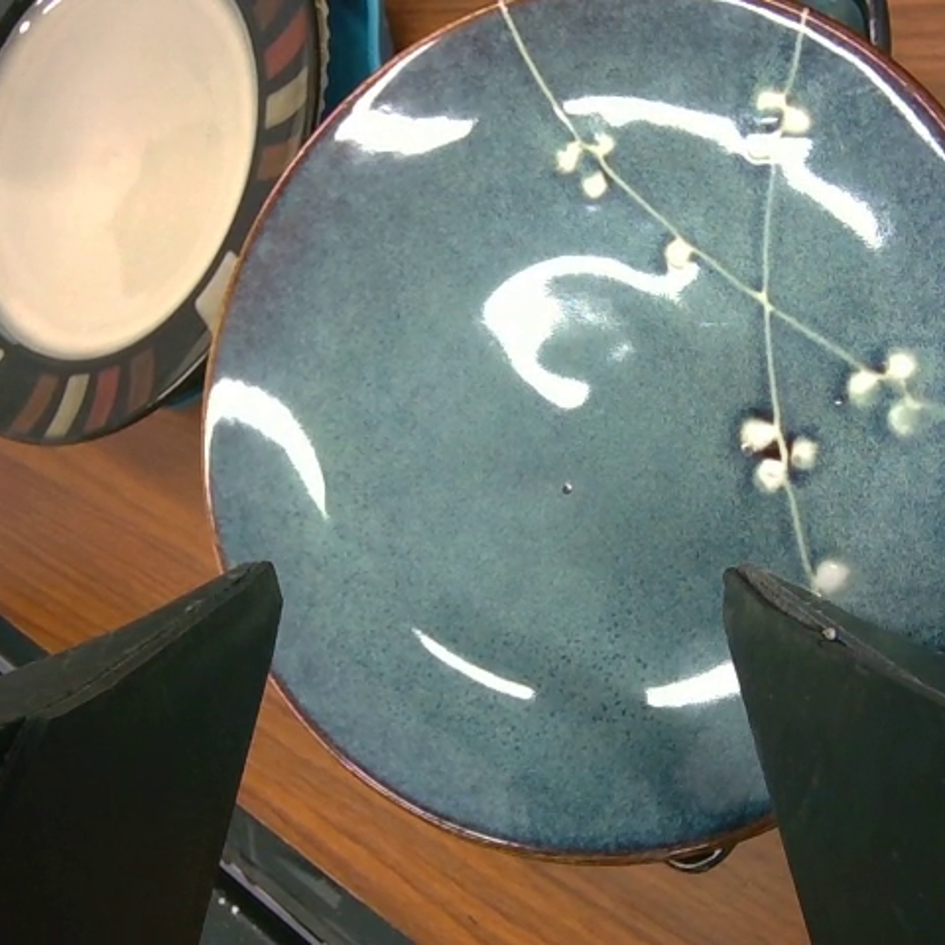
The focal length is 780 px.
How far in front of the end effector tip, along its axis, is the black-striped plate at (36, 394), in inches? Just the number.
5.1
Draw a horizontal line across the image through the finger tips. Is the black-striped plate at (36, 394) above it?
yes
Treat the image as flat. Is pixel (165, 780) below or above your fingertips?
below
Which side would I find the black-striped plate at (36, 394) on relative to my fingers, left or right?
left
